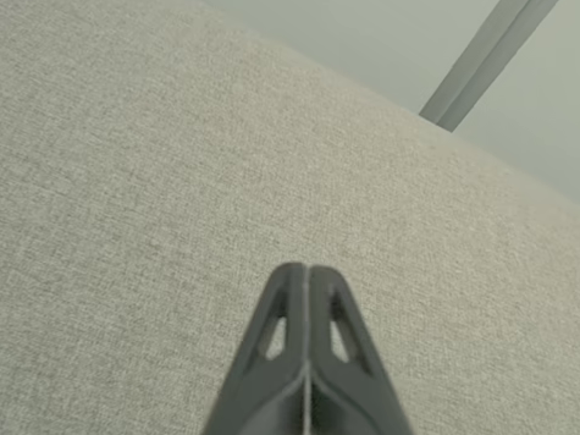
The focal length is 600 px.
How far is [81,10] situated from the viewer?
1.114 ft

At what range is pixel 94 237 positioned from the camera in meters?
0.225

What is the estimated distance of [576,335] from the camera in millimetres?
331

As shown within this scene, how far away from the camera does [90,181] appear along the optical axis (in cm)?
24.4

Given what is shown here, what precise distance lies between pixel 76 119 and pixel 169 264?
86 mm

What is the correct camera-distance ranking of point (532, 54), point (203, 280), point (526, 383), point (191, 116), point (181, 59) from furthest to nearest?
1. point (532, 54)
2. point (181, 59)
3. point (191, 116)
4. point (526, 383)
5. point (203, 280)

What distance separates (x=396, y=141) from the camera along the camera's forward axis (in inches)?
16.28

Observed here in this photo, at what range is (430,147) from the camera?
17.24 inches

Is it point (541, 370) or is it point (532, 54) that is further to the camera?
point (532, 54)

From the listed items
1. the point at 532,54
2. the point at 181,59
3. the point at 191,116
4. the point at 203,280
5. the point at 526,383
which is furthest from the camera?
the point at 532,54

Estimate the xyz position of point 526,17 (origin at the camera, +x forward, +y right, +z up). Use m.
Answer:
(0.739, 0.289, 0.243)

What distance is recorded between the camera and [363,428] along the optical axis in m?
0.070

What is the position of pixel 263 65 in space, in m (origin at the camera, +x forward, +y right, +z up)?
(0.405, -0.017, 0.102)

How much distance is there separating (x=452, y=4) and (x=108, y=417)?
683 mm

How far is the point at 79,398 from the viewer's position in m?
0.181

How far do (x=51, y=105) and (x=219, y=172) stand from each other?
0.263 ft

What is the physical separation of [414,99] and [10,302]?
2.255 ft

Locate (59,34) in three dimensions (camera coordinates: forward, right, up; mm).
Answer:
(310, -119, 94)

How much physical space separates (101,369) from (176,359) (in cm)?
2.6

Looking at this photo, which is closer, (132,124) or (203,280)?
(203,280)

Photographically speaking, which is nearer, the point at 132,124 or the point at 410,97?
the point at 132,124

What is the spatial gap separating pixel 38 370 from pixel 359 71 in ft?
2.190

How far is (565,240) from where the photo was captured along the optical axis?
0.427 metres
